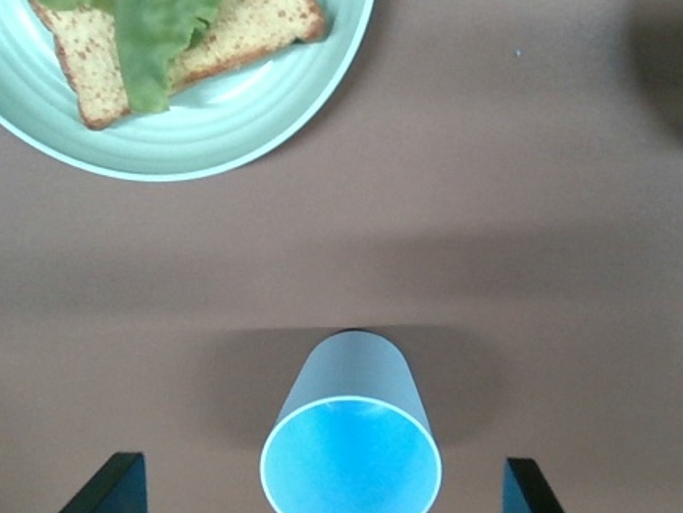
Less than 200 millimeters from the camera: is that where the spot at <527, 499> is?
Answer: Yes.
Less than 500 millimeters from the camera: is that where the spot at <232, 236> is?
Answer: Yes.
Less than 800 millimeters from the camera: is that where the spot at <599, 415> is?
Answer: Yes.
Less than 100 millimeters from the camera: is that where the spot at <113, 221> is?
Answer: No.
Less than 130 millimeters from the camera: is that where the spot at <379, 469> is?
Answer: No.
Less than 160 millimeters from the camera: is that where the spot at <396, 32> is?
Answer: No.
